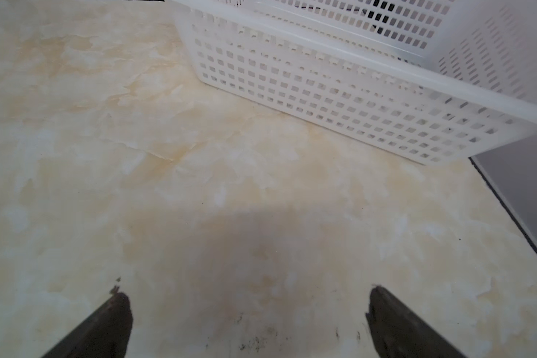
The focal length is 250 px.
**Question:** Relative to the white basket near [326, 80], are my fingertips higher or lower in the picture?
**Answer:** The fingertips are lower in the picture.

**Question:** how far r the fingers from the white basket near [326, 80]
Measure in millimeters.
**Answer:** That's about 175 millimeters.

